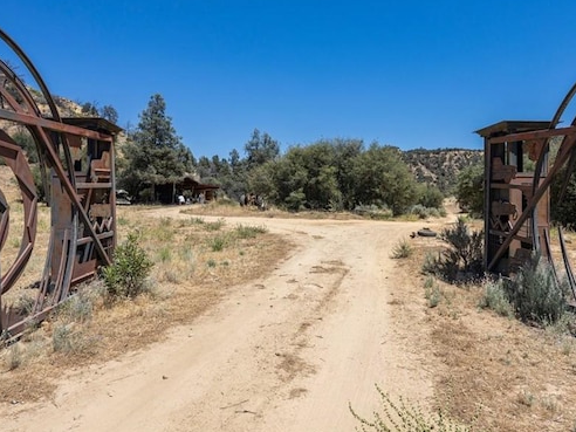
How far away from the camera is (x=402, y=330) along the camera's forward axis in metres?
5.17

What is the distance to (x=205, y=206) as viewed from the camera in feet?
104

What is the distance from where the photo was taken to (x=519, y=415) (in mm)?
3151

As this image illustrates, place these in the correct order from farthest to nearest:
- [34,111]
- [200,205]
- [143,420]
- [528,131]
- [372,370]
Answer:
[200,205], [528,131], [34,111], [372,370], [143,420]

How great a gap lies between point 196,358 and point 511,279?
5.07m

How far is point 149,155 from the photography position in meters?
40.8

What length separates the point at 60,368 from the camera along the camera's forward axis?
4.03 meters

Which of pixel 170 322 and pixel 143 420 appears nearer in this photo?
pixel 143 420

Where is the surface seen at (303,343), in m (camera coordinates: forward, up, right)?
(4.75, -1.42, 0.18)

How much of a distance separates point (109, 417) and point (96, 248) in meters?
4.10

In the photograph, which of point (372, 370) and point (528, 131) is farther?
point (528, 131)

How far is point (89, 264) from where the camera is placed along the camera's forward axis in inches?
264

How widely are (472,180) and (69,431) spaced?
25826 mm

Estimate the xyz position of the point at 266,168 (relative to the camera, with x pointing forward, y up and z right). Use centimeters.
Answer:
(3272, 370, -166)

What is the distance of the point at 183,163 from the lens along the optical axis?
142 ft

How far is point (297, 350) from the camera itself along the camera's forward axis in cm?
454

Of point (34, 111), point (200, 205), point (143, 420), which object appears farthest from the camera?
point (200, 205)

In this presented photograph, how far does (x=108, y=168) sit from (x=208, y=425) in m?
5.38

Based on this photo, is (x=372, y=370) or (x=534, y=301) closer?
(x=372, y=370)

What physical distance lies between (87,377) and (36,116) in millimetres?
3125

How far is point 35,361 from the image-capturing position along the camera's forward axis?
4.12 meters

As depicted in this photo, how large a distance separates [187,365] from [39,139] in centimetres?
327

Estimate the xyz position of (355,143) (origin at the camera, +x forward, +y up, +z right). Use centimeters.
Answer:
(3085, 529, 491)
